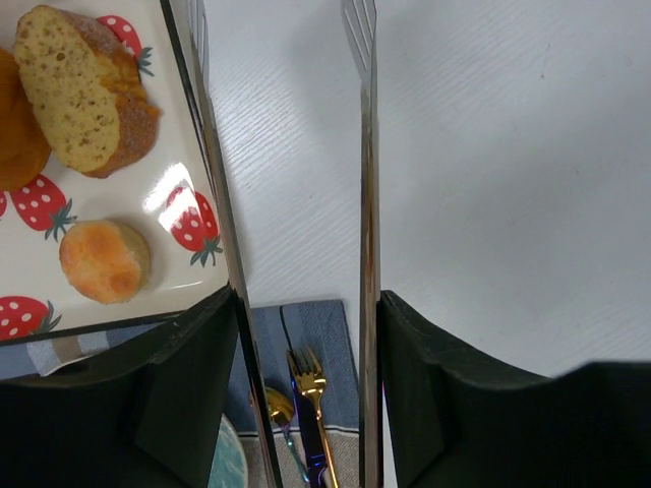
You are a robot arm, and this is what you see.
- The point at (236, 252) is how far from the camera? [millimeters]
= 309
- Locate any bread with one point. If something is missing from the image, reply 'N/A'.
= (105, 260)
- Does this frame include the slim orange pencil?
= No
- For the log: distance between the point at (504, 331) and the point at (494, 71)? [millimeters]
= 189
